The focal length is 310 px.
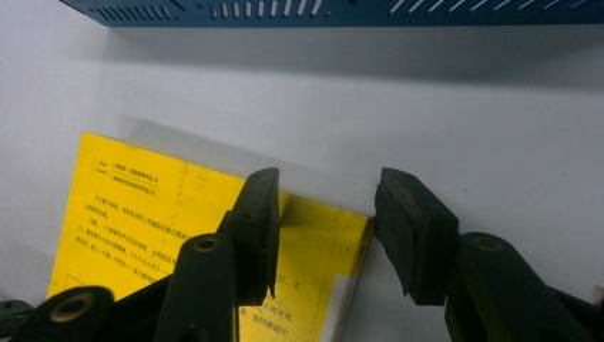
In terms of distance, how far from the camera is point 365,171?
11.7cm

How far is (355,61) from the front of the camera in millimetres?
123

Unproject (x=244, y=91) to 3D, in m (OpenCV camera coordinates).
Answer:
(-0.027, -0.037, 0.145)

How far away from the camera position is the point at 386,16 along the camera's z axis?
112mm

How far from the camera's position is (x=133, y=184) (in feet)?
0.452

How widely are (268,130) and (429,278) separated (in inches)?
3.58

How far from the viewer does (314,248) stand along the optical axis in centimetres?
10.1

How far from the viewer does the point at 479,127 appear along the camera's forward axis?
4.05 inches

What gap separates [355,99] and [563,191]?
0.073 metres

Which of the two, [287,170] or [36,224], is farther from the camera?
[36,224]

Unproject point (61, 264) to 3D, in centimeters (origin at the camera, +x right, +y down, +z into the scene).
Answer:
(-11.7, 4.5, 14.9)

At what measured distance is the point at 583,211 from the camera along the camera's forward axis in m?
0.089

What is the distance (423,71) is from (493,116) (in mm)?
28

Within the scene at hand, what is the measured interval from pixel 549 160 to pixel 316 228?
75mm

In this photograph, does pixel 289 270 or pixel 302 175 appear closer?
pixel 289 270

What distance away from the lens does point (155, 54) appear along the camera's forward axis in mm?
173

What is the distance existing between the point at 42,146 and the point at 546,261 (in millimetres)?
282

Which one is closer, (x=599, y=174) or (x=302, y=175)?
(x=599, y=174)

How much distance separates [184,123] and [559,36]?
0.155 metres

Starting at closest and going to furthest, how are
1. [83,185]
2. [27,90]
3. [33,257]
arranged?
[83,185] < [33,257] < [27,90]

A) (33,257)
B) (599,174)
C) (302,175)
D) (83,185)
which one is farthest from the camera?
(33,257)

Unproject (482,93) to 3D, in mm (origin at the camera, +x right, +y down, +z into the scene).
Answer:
(61, -26, 103)

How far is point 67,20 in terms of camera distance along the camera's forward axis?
215 mm
